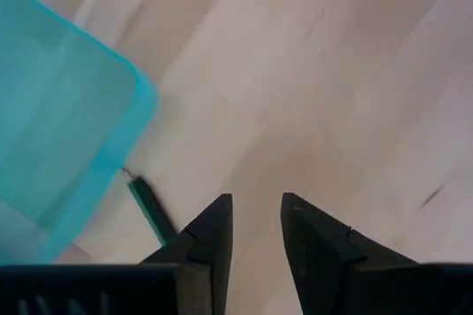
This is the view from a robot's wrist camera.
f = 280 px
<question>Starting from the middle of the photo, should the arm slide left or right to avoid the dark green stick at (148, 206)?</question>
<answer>Right.</answer>
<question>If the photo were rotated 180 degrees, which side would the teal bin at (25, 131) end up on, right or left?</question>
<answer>Right.</answer>
